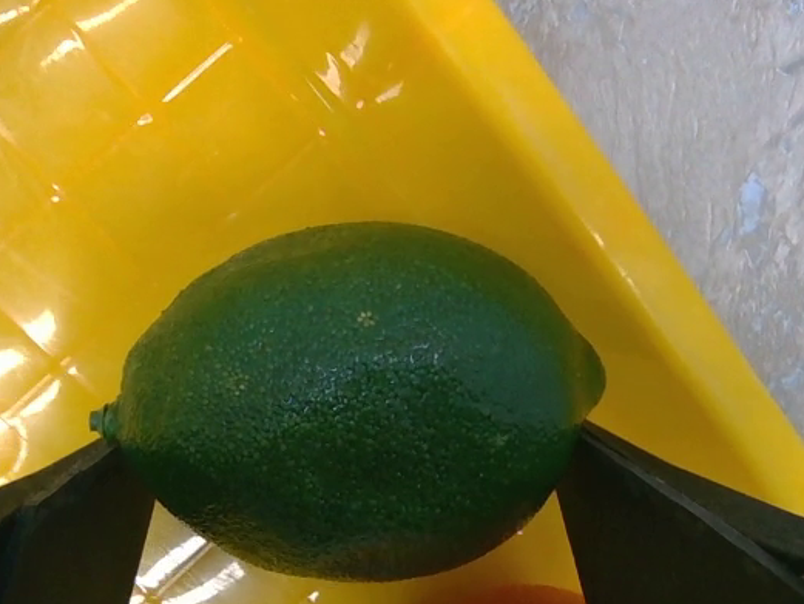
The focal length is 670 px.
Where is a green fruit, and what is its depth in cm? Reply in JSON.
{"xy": [366, 374], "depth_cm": 10.2}
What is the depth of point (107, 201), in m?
0.142
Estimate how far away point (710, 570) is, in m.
0.082
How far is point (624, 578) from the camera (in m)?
0.108
